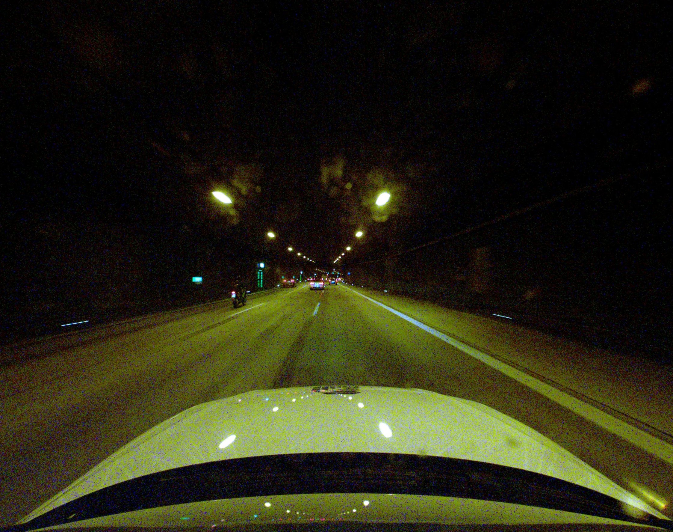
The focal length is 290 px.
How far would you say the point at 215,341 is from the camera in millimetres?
7116

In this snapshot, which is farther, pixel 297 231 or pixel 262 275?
pixel 262 275

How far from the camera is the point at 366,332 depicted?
8.11 m

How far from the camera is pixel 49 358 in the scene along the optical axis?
5778mm

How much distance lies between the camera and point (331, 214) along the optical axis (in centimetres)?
1865

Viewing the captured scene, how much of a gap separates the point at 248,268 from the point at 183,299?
14943 millimetres

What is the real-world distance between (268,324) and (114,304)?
780cm

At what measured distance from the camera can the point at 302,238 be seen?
26.0 m

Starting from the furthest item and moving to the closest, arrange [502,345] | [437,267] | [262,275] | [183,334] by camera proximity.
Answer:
[262,275] → [437,267] → [183,334] → [502,345]

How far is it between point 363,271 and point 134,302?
45752 mm

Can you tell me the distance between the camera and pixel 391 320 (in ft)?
33.7

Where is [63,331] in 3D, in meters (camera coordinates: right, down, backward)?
(-8.52, 2.03, -8.86)

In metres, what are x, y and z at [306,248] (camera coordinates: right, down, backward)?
(-3.53, -2.08, -33.96)

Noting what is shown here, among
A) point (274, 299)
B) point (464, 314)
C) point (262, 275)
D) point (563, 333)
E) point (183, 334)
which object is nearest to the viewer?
point (563, 333)

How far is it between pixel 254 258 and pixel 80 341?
29063 mm

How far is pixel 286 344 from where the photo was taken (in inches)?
265

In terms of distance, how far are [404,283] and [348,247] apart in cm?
858

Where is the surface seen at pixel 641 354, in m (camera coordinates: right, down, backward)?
(5.56, 1.60, -5.34)

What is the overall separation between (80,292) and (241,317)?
19.5 ft

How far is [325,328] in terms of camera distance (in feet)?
28.5

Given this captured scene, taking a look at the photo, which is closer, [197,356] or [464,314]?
[197,356]

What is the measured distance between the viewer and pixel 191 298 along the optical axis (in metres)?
19.4
